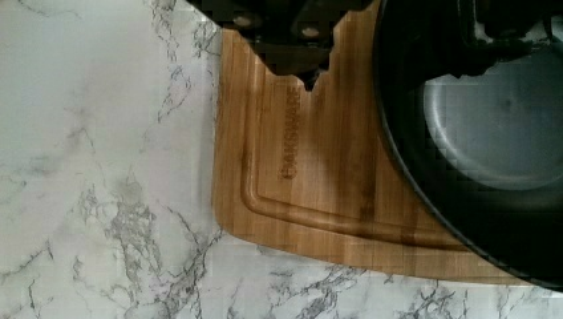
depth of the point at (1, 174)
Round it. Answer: Around 9 in
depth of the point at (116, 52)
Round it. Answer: Around 10 in
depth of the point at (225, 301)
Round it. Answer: Around 9 in
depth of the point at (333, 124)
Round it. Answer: Around 9 in
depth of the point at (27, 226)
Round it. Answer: Around 9 in
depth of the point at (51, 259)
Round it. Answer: Around 9 in
